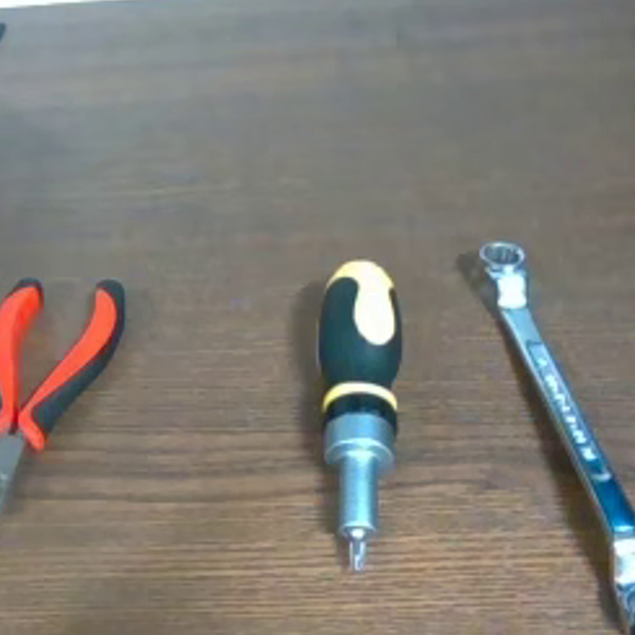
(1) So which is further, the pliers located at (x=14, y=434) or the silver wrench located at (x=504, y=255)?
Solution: the silver wrench
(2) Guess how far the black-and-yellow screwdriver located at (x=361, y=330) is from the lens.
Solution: 0.289 metres
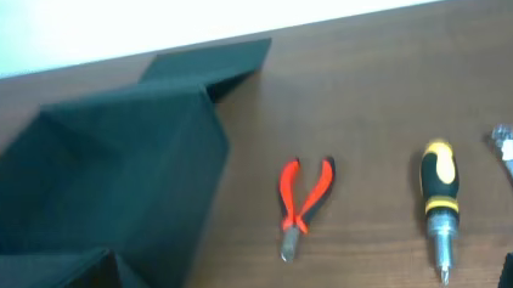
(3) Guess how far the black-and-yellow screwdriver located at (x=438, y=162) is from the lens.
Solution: 0.322 metres
